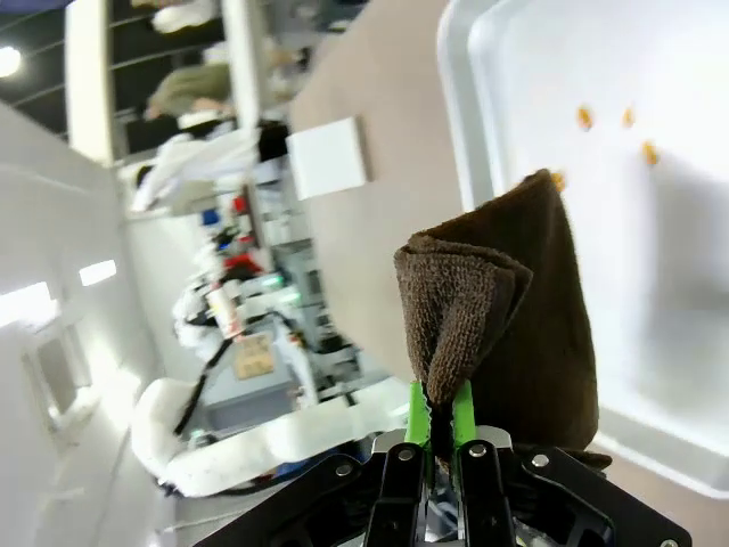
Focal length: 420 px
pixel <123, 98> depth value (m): 4.97
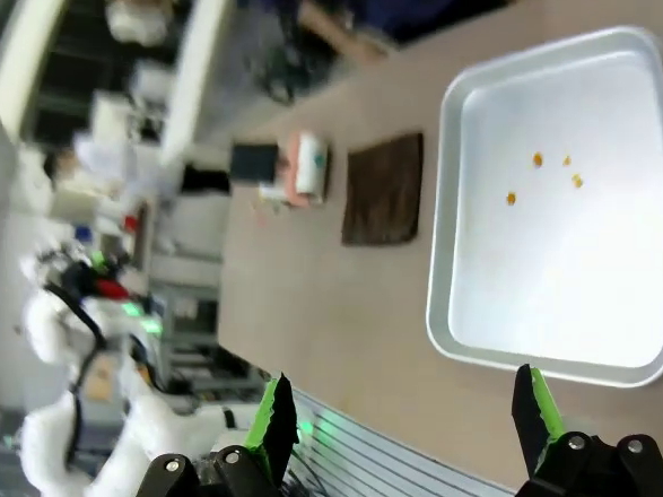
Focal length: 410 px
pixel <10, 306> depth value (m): 4.46
